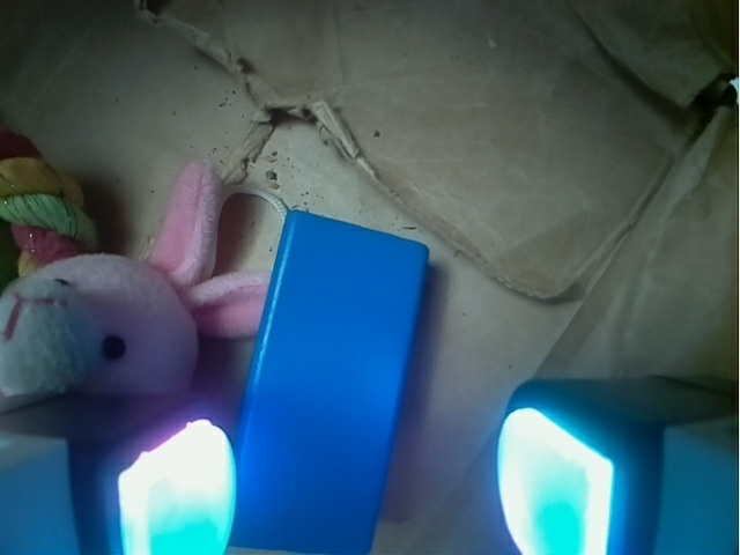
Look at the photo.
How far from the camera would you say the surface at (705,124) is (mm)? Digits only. 78
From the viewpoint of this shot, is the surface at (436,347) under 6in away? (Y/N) Y
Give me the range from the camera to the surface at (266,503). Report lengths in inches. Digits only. 2.7
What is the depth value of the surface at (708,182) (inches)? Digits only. 2.8
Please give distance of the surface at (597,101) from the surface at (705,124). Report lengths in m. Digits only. 0.025
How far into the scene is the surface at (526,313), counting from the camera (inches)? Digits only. 3.4
